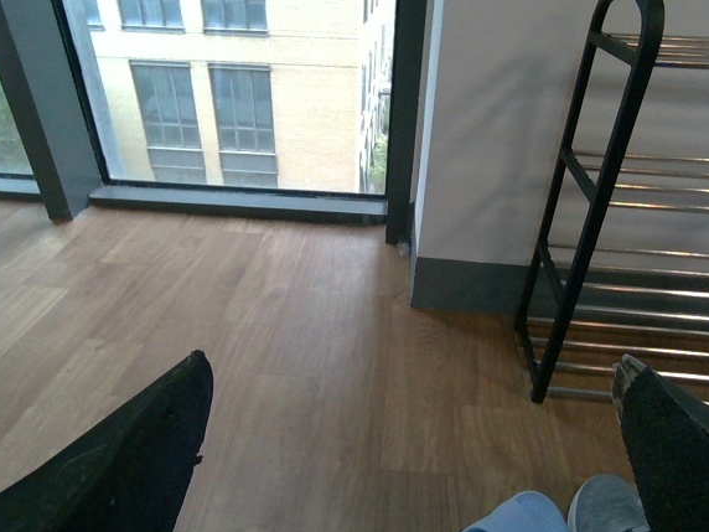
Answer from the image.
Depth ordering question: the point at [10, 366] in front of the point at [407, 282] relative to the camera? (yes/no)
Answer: Yes
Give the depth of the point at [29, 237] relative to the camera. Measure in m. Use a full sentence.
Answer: The camera sees the point at [29, 237] at a depth of 1.109 metres.
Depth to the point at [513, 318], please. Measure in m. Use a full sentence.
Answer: The distance between the lens and the point at [513, 318] is 0.929 metres.
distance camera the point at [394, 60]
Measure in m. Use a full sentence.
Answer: The camera sees the point at [394, 60] at a depth of 0.916 metres.
